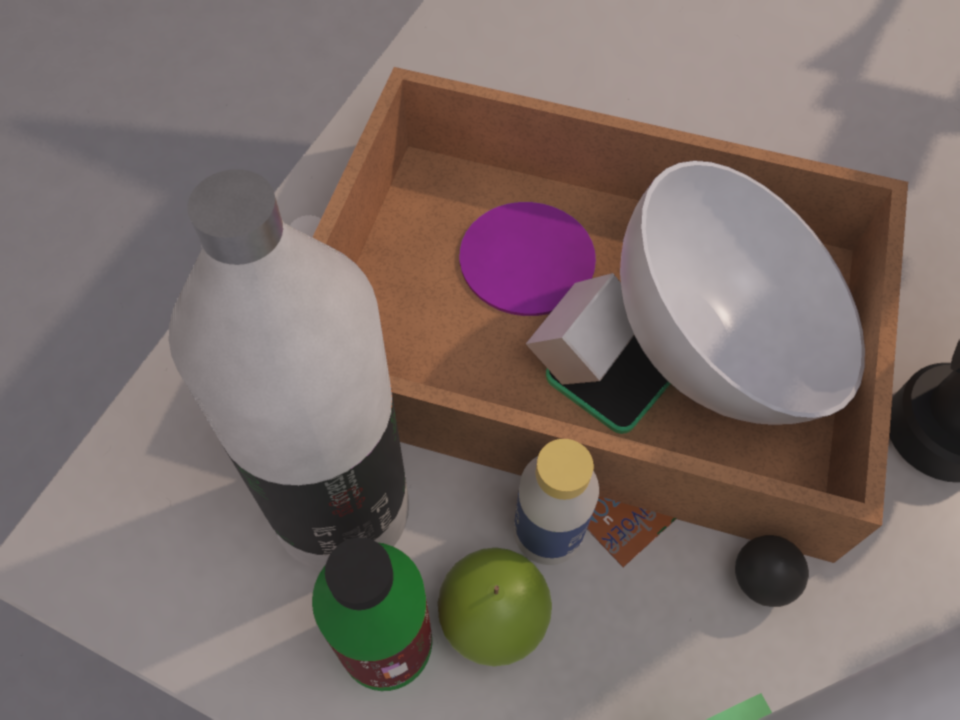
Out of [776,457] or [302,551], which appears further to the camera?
[776,457]

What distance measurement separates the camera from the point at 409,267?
0.668 metres

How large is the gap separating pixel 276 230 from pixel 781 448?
16.21 inches

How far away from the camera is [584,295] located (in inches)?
23.30

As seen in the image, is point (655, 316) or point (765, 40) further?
point (765, 40)

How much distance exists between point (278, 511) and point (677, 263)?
0.326 metres

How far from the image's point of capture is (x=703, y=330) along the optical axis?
2.006 feet

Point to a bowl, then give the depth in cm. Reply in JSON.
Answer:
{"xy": [739, 299], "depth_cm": 63.4}

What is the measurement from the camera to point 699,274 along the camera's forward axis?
63.2 cm

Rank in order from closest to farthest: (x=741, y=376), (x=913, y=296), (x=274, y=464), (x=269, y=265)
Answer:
(x=269, y=265), (x=274, y=464), (x=741, y=376), (x=913, y=296)

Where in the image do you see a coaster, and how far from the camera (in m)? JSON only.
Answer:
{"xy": [525, 257], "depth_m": 0.669}

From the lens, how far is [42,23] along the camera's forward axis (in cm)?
188.1

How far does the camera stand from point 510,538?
571 mm

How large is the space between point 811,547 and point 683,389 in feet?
0.434

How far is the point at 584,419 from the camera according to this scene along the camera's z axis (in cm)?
60.9

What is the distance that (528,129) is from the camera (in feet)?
2.200

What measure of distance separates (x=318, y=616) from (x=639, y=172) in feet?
1.355

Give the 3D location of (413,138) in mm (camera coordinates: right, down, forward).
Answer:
(-54, -178, 716)

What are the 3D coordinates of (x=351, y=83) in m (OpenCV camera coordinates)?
(-0.261, -0.563, 1.809)
